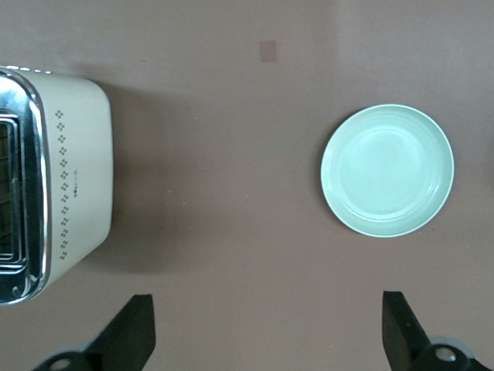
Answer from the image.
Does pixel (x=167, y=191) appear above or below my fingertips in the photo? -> Above.
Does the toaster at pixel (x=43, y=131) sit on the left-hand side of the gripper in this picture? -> Yes.
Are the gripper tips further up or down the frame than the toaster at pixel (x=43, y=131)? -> Down.
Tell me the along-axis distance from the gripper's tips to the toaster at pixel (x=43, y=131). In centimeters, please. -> 22.3 cm.
